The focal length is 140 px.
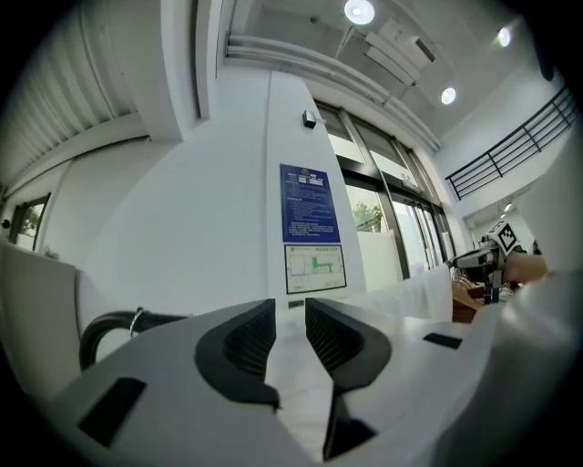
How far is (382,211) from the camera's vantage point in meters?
1.49

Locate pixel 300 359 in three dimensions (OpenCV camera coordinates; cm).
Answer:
(3.2, 50.4, 42.9)

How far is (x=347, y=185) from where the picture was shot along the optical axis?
1.44m

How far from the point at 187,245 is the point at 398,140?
193.06 inches

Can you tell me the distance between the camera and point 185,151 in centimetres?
59.3

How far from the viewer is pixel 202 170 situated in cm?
59.1

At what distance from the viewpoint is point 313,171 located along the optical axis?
781 millimetres

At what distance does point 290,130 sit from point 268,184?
55.1 cm

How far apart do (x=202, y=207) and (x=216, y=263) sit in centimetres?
25.4

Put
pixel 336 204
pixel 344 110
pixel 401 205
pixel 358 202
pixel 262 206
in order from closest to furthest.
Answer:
pixel 262 206 → pixel 336 204 → pixel 358 202 → pixel 401 205 → pixel 344 110

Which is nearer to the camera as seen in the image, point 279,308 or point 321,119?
point 279,308

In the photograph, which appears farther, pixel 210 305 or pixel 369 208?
pixel 369 208

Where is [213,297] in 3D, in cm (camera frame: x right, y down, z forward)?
(-29.3, 24.4, 44.6)

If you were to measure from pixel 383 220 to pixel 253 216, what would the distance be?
153.1cm

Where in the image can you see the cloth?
(296, 384)

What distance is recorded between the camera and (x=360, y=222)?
52.24 inches

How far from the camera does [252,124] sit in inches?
31.39

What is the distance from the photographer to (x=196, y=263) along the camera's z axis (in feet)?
1.52
